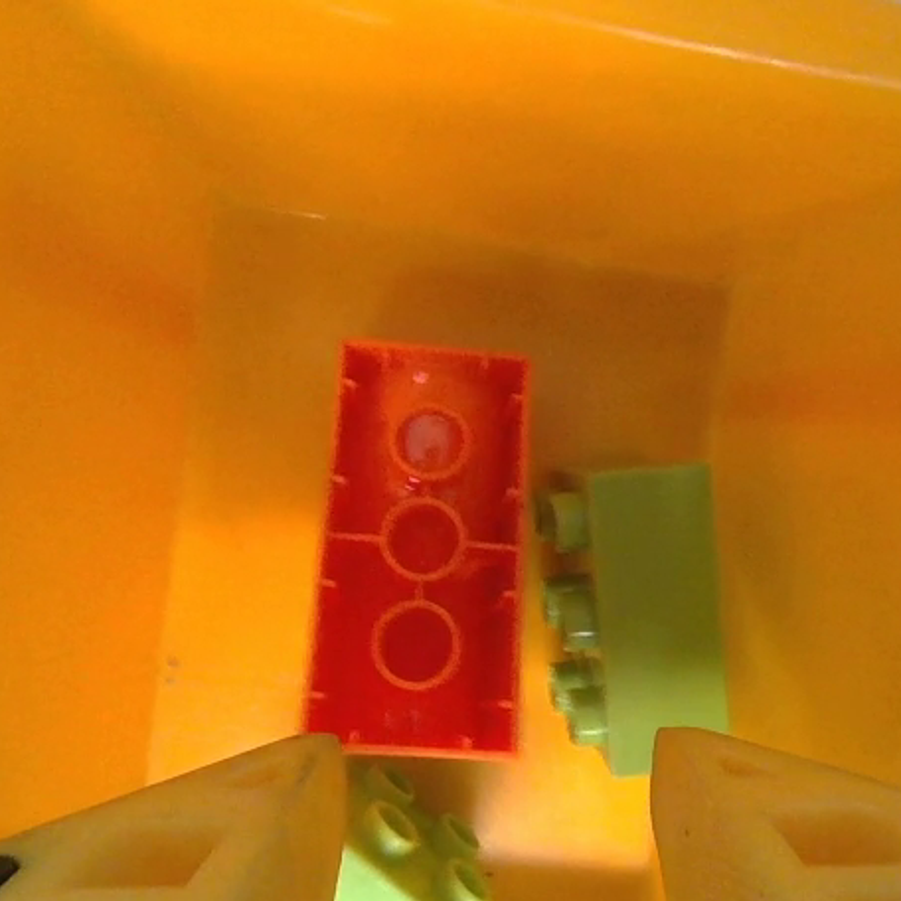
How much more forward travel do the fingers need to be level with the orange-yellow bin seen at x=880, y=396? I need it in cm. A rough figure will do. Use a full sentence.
Ignoring sideways offset, the orange-yellow bin seen at x=880, y=396 is ahead of the fingertips along the approach axis by 2 cm.
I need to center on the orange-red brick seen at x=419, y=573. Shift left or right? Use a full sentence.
With the gripper as reference, the orange-red brick seen at x=419, y=573 sits to the left.
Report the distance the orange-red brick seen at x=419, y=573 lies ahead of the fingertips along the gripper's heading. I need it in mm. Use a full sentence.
The forward offset of the orange-red brick seen at x=419, y=573 from the gripper's fingertips along the gripper's pointing direction is 26 mm.
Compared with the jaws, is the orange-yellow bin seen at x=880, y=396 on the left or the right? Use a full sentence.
To grasp the orange-yellow bin seen at x=880, y=396, the jaws have to slide right.
